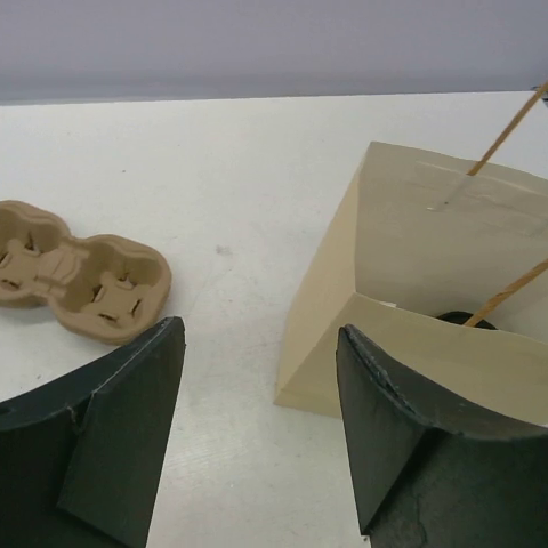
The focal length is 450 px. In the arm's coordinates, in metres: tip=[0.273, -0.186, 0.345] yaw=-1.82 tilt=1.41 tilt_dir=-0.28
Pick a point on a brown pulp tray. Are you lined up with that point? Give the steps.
Brown pulp tray: at (16, 257)
Going straight down, the gripper lands at: (209, 464)
Gap right in the picture ≈ -0.223 m
Gap up in the picture ≈ 0.194 m
Picture right, in the arm's axes = (cos(yaw), sin(yaw)) = (cos(-1.82), sin(-1.82)) = (-0.247, -0.969)
Picture up, in the arm's axes = (-sin(yaw), cos(yaw)) = (0.969, -0.247)
Move = gap right × picture right + gap up × picture up = -0.223 × (-0.247, -0.969) + 0.194 × (0.969, -0.247) = (0.243, 0.168) m
New position = tip + move = (0.273, -0.186) + (0.243, 0.168) = (0.516, -0.018) m
Distance to move = √(0.243² + 0.168²) = 0.295 m
Lined up (within 0.02 m)? 0.295 ≥ 0.02, so no
